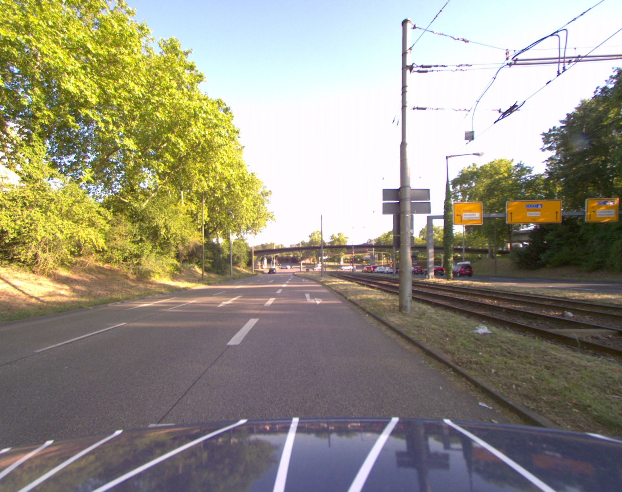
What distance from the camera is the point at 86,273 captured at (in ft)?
61.2

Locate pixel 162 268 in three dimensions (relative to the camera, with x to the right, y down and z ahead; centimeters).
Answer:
(-1389, 215, 2660)

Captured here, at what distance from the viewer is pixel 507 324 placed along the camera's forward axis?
8.30 meters

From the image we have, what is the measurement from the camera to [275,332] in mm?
7358

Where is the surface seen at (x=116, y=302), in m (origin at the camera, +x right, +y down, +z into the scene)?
(-9.83, 2.85, 14.09)

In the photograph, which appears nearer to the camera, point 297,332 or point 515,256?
point 297,332

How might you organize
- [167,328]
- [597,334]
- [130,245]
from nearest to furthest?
[597,334], [167,328], [130,245]

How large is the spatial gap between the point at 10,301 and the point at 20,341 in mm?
6765

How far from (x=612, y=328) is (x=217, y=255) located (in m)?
41.3

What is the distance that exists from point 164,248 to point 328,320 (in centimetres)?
2228

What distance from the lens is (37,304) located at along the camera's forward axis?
11829mm

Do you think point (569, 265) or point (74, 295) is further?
point (569, 265)

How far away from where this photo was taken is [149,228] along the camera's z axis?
25.2 meters

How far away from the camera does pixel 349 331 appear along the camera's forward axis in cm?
727

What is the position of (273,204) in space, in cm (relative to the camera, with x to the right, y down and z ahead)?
(-952, -984, 7190)

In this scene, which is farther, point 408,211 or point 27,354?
point 408,211

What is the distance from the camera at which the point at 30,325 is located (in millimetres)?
9114

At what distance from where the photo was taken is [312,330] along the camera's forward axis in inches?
295

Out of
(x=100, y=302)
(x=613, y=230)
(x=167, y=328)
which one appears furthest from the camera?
(x=613, y=230)

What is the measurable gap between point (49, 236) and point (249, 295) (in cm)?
1010

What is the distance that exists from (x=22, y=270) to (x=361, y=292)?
58.9 feet

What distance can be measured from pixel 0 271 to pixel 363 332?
58.8 feet

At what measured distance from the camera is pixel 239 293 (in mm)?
18842
